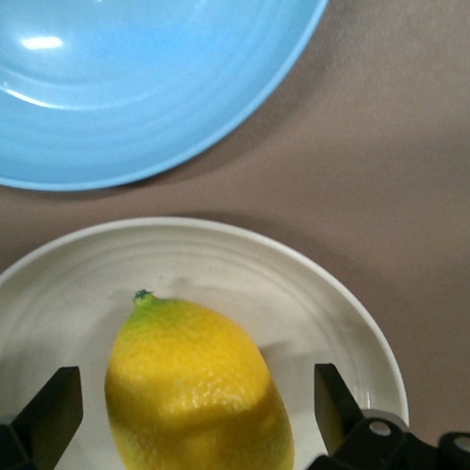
### The beige plate at (335, 307) sideways from the fingers: how far?
Right by 0.055m

### How far is the fingertip position from the lemon at (197, 389)?
0.038m

### Camera distance of the beige plate at (335, 307)?
0.157m

### vertical gripper-frame offset to the beige plate at (335, 307)?
Up by 0.028m

